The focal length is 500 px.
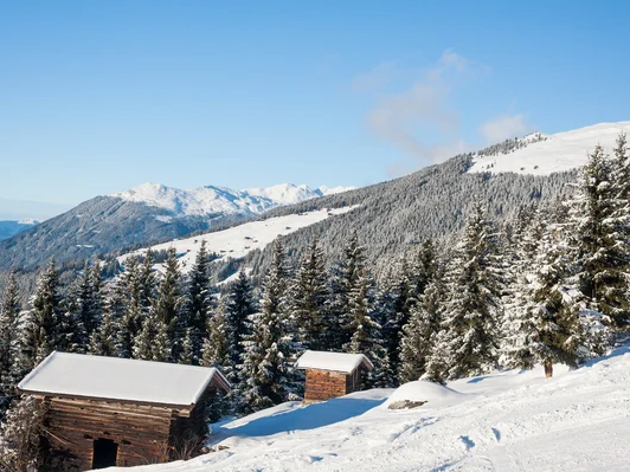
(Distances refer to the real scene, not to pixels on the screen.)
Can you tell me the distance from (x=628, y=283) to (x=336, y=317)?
2424 centimetres

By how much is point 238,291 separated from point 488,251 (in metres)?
22.0

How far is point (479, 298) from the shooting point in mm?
35729

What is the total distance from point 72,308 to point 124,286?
6.96 metres

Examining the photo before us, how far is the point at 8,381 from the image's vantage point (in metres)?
38.3

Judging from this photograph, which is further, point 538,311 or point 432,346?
point 432,346

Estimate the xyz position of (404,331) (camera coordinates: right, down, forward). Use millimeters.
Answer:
(8736, 9383, 49093)

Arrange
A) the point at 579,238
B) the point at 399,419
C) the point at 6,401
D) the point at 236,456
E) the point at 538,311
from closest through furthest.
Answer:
the point at 236,456 → the point at 399,419 → the point at 538,311 → the point at 579,238 → the point at 6,401

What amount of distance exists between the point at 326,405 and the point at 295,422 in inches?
168

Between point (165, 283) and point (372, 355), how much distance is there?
19259 millimetres

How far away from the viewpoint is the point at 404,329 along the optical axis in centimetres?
4619

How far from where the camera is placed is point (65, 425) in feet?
71.3

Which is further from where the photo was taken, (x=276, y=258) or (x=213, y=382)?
(x=276, y=258)

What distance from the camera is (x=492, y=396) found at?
68.6ft

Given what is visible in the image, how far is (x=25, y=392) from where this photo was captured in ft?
70.1

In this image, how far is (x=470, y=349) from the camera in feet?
117

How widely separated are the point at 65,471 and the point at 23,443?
2365mm

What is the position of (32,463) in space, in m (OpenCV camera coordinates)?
(-11.50, 9.26, 20.56)

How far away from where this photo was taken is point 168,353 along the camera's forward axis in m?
38.9

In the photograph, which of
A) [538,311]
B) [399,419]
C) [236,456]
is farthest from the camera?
[538,311]

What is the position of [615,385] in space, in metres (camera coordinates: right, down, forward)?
(10.77, 5.36, 17.97)

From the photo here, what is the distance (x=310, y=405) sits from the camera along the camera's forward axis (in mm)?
29078
